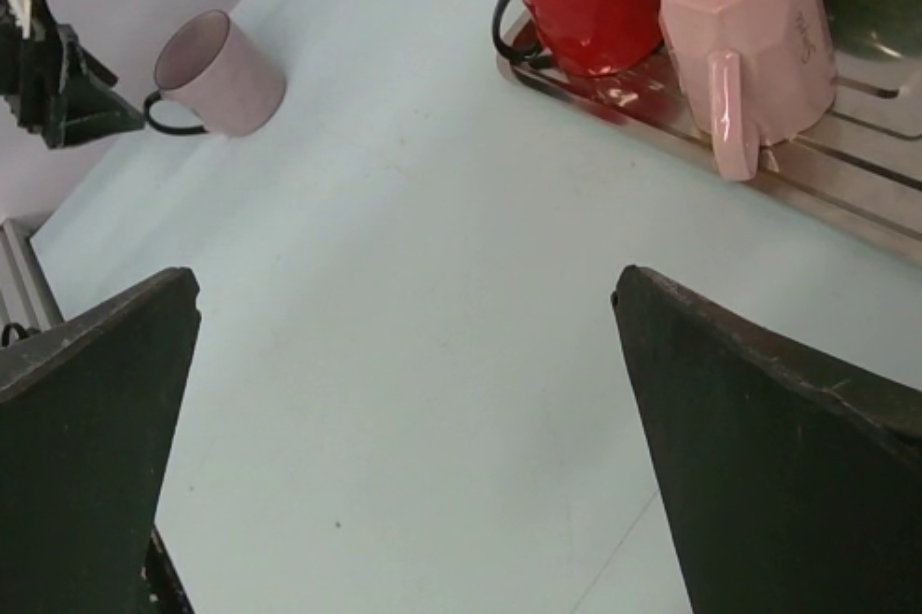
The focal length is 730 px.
[request] Would lifting the pink handle straight up in the picture leave it on the left side of the image? Format: JSON
[reply] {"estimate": "no"}
[request] Would a sideways shift to the camera's right take the gripper toward or away from the pink handle? Format: JSON
[reply] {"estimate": "toward"}
